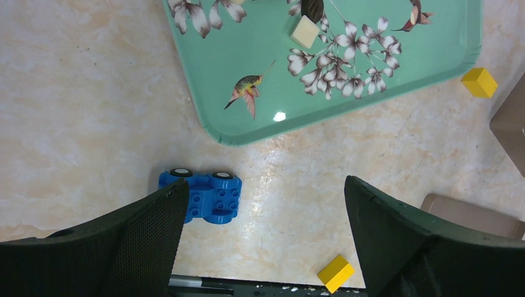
Length of the yellow block seen at (x=478, y=80) (longest side)? Give it in centimeters. No need to be exact. Leave out the unit. 6
